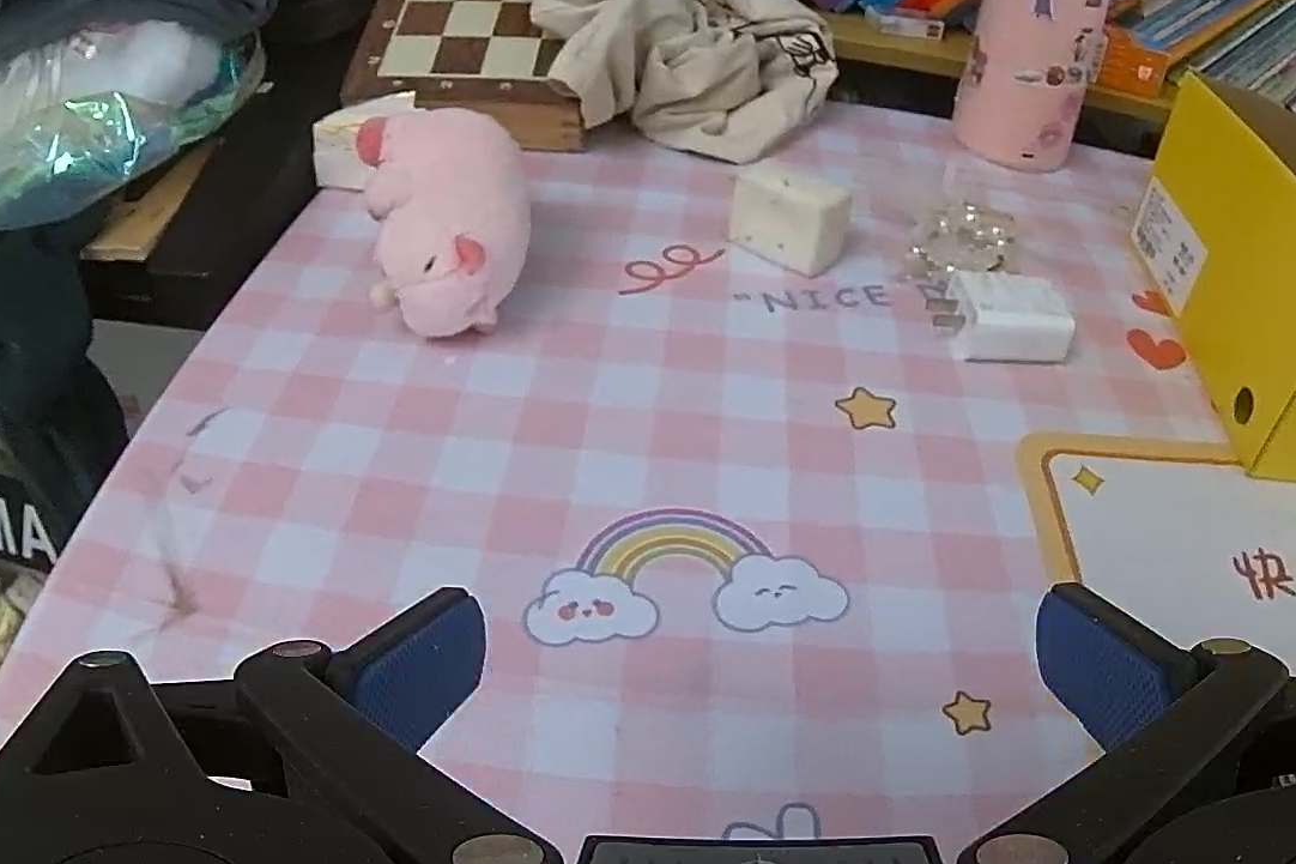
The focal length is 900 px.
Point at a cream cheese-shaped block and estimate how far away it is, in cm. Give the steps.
Pixel: (792, 218)
Opposite edges: (733, 196), (846, 239)
Apparent span = sqrt((846 - 733)**2 + (239 - 196)**2) = 121 px
True span ~ 6.0 cm
Distance from the camera = focal length * true span / apparent span = 900 * 6.0 / 121 = 44.6 cm
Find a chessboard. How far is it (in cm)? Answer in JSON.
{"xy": [474, 20], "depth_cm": 49.0}
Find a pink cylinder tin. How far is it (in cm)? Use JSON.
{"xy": [1037, 44], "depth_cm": 52.7}
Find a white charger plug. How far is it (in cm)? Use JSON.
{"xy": [1007, 320], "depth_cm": 39.5}
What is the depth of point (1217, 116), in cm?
42.1
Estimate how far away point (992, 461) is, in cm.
35.8
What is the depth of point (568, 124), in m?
0.490
